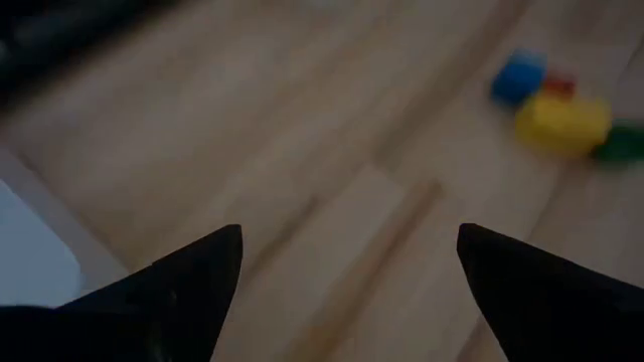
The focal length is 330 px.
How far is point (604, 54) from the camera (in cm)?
33.1
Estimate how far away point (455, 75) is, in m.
0.305
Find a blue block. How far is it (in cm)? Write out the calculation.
Location: (521, 74)
Edges: (501, 69), (538, 88)
Size in the image = √((538 - 501)² + (88 - 69)²) = 42 px
True size ≈ 3.4 cm
Depth = focal length · true size / size in the image = 330 · 3.4 / 42 = 26.7 cm
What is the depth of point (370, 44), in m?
0.311
